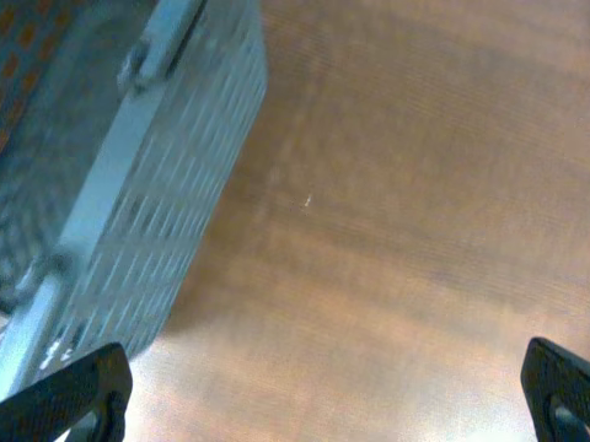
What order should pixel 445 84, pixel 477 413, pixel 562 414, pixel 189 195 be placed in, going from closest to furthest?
1. pixel 562 414
2. pixel 189 195
3. pixel 477 413
4. pixel 445 84

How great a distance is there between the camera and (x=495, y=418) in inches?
15.71

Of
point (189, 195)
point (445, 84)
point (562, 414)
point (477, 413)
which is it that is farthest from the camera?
point (445, 84)

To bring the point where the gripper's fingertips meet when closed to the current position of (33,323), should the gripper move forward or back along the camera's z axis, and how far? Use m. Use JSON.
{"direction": "forward", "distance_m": 0.084}

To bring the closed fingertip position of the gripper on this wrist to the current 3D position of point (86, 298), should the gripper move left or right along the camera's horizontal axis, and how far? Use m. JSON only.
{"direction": "left", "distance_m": 0.115}

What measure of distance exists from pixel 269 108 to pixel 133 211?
0.266 metres

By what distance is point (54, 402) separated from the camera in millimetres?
75

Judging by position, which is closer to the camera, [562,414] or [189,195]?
[562,414]

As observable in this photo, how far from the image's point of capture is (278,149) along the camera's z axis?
1.496 ft

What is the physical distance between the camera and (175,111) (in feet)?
0.808

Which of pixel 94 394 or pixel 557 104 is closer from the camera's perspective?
pixel 94 394

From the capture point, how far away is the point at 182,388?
0.440m

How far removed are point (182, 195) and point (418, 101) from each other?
0.287m

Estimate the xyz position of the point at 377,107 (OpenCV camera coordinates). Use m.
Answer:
(0.095, -0.130, 0.449)

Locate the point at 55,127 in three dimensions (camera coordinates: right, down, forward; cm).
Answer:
(-25.7, -10.2, 45.3)

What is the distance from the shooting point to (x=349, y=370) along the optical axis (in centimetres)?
42.2

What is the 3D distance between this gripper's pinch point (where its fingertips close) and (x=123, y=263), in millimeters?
187

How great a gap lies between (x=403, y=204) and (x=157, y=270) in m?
0.259

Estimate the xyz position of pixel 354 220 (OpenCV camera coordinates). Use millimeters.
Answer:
(67, -1, 438)

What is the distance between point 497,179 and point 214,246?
32.3 centimetres

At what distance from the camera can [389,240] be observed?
431 millimetres

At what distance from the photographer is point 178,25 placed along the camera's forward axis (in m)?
0.202

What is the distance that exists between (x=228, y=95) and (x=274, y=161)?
13.2 cm

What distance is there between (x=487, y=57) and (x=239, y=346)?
0.431m

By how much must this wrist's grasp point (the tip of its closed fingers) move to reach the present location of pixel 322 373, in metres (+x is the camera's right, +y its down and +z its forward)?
(0.023, 0.130, 0.330)

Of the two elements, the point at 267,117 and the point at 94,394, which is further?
the point at 267,117

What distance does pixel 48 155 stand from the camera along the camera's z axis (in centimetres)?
45.0
